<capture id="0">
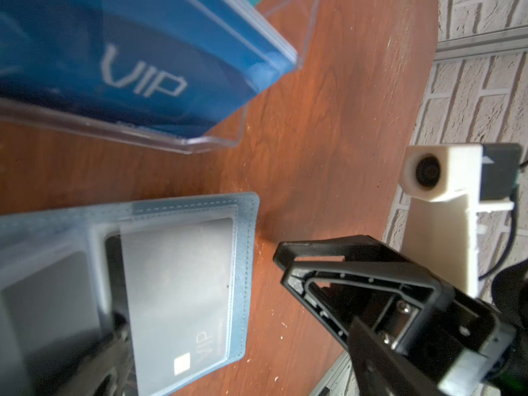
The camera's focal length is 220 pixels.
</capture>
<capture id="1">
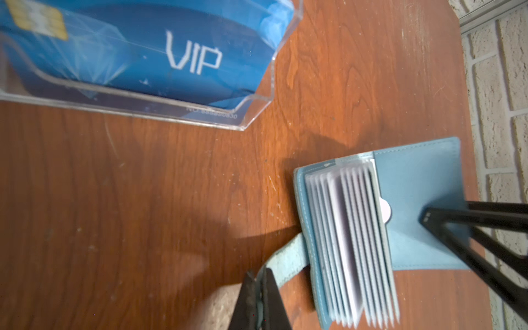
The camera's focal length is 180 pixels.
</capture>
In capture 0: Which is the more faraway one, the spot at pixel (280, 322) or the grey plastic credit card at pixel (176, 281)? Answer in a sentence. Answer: The spot at pixel (280, 322) is further.
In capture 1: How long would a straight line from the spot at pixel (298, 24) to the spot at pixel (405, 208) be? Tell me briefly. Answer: ~0.164 m
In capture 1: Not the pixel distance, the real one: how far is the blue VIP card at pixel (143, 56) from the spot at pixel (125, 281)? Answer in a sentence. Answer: My estimate is 0.086 m.
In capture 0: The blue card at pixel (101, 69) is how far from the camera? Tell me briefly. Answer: About 0.051 m from the camera.
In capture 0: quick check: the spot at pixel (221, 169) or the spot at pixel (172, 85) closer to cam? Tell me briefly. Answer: Going with the spot at pixel (172, 85).
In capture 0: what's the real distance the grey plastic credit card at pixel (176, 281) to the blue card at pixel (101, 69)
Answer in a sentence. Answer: I'd say 0.087 m.
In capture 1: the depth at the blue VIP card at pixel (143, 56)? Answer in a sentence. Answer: I'd say 0.069 m.
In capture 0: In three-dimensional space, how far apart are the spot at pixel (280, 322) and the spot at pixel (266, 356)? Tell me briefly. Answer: Roughly 0.033 m in a straight line.
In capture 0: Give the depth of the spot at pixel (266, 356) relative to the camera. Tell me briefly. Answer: Approximately 0.218 m.
